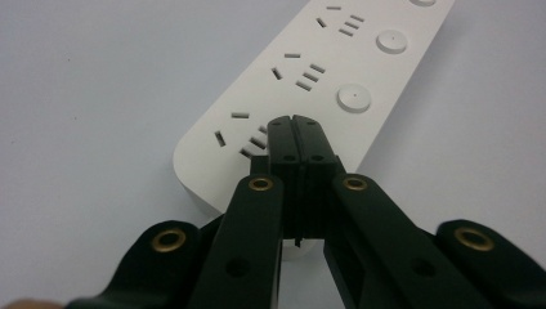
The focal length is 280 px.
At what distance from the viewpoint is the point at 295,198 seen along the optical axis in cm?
8.5

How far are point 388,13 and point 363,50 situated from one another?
0.032 meters

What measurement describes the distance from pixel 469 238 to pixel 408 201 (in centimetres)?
7.8

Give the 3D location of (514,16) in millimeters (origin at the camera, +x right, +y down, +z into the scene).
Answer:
(168, -97, 193)

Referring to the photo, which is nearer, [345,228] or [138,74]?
[345,228]

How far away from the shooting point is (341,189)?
75 millimetres

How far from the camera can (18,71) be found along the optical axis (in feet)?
0.602

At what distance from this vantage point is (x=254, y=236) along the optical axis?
2.33 inches

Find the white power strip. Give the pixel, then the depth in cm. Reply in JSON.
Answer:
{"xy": [322, 97], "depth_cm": 12.6}

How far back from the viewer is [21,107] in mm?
169

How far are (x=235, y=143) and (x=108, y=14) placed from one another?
0.173 meters

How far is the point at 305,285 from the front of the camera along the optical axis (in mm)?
120

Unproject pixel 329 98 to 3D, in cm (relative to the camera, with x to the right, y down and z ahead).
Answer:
(2.5, -2.5, 12.5)

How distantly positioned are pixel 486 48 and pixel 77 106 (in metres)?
0.260

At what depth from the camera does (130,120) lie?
6.38 inches

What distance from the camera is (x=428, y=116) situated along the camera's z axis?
0.158 meters

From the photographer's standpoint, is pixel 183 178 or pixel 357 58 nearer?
pixel 183 178

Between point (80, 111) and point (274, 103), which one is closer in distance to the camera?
point (274, 103)
